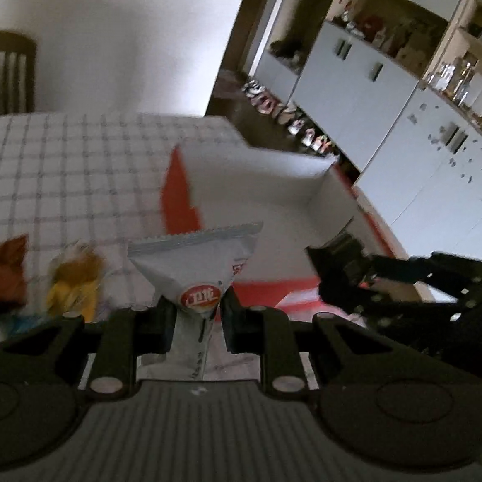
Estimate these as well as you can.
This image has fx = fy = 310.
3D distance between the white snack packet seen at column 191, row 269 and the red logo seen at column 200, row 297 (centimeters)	1.2
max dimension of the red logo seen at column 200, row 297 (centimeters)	1.6
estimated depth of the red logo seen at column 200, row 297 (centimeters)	11.6
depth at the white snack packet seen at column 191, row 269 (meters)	0.121
